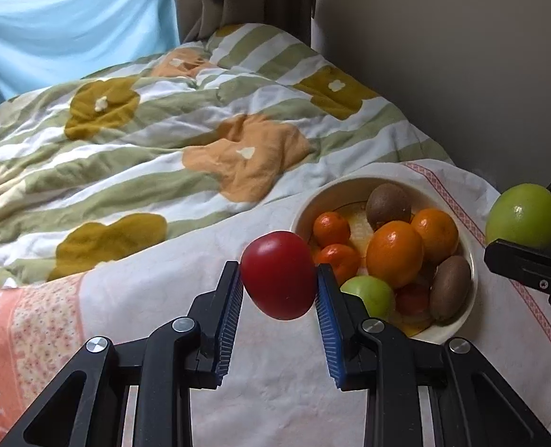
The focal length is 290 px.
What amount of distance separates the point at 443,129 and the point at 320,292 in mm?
946

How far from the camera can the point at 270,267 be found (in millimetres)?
109

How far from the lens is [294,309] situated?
0.372 feet

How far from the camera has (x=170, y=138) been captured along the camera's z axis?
0.64m

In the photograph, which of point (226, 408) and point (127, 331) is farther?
point (127, 331)

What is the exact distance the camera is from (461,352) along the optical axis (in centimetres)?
6.5

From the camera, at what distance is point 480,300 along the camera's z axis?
10.26 inches

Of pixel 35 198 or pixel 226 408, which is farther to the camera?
pixel 35 198

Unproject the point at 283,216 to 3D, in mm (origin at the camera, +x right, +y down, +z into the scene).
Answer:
(9, -8, 327)

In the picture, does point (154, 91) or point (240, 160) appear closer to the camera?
point (240, 160)

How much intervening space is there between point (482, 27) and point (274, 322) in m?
0.87

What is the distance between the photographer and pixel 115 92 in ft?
2.20

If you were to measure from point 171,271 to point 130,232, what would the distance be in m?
0.28

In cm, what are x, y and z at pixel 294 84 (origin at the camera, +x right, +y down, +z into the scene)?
(5.8, -43.5, 83.9)

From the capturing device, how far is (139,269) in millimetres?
279

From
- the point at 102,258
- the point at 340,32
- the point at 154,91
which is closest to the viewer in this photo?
the point at 102,258

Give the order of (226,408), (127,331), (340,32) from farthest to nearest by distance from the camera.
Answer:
1. (340,32)
2. (127,331)
3. (226,408)

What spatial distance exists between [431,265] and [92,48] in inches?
55.68

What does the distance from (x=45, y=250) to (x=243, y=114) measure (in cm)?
57.2

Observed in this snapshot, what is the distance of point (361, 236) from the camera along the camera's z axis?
301 mm

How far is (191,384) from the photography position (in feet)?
0.23

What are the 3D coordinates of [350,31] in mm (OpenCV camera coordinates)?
(303, -766, 964)

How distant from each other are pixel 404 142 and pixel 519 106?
38.1 centimetres
